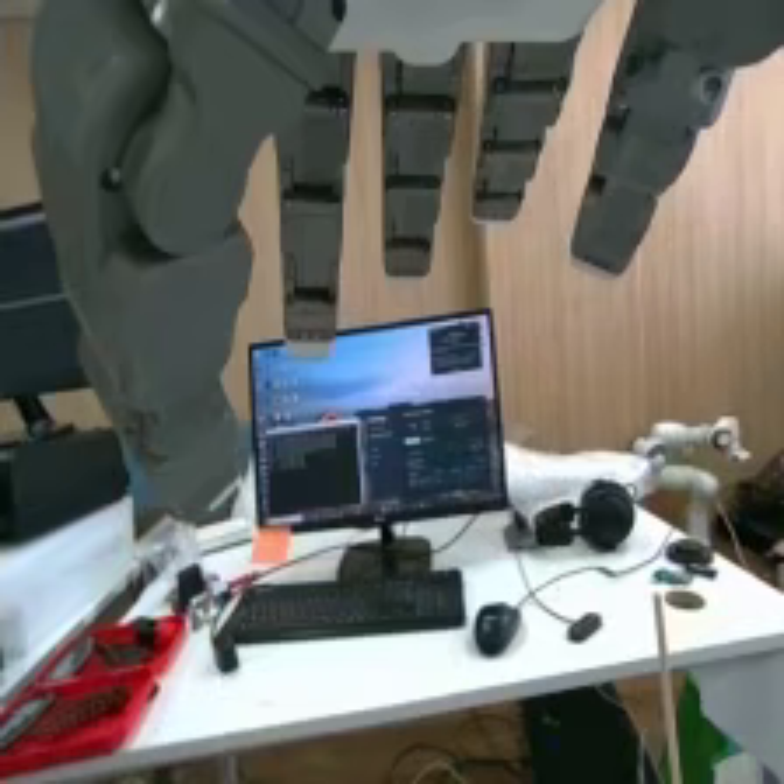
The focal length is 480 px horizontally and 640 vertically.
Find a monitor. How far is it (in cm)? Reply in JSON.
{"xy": [400, 421], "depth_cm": 103.3}
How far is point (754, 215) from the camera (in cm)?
269.3
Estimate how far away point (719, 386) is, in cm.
271.7
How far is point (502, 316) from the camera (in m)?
2.497
